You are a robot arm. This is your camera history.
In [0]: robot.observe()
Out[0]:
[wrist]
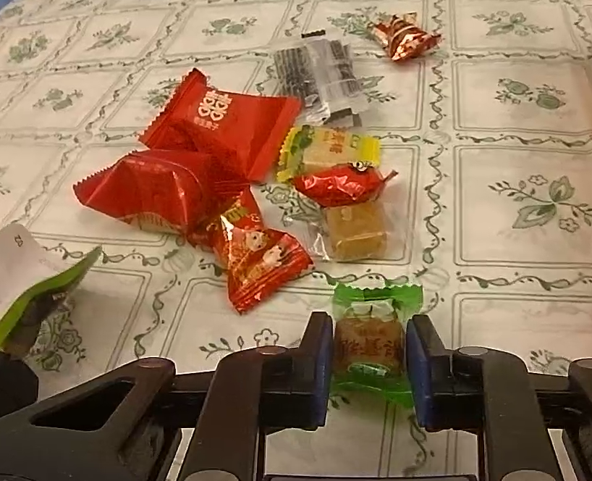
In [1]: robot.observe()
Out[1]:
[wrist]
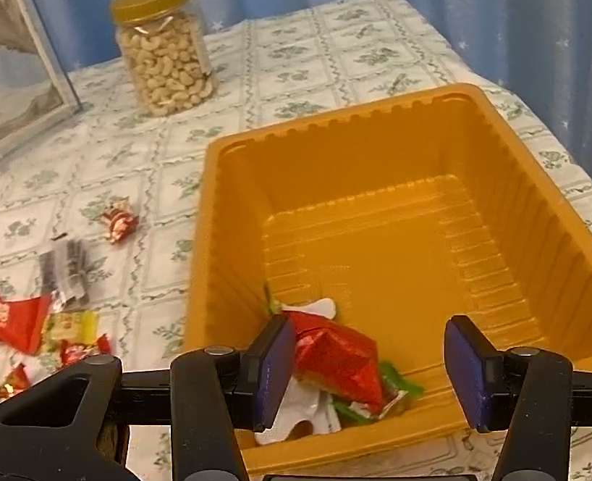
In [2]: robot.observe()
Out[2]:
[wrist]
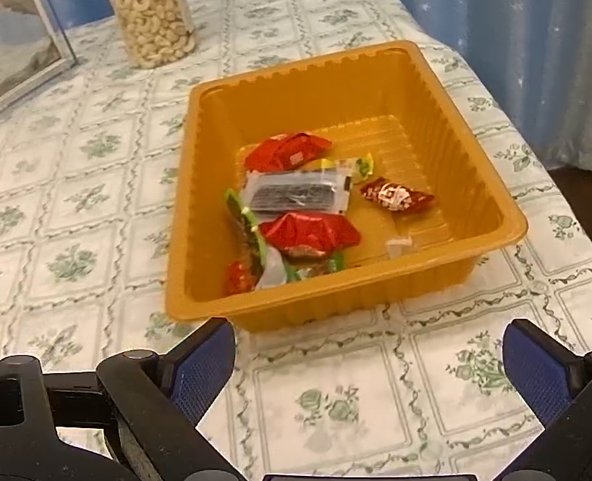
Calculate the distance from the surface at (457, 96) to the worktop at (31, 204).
45.1 centimeters.
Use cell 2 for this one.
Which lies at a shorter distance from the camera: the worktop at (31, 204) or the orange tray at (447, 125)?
The orange tray.
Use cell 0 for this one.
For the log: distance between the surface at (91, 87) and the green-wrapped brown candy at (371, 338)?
28.8 centimeters.
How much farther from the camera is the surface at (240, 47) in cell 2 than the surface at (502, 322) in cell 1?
35.9 centimeters.
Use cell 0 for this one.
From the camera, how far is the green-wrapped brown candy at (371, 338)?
13.9 centimeters.
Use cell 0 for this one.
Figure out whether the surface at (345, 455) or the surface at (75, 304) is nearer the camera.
The surface at (345, 455).
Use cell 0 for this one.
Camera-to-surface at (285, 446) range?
15.7 centimeters.
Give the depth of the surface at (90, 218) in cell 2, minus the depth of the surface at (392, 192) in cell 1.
7.2 centimeters.
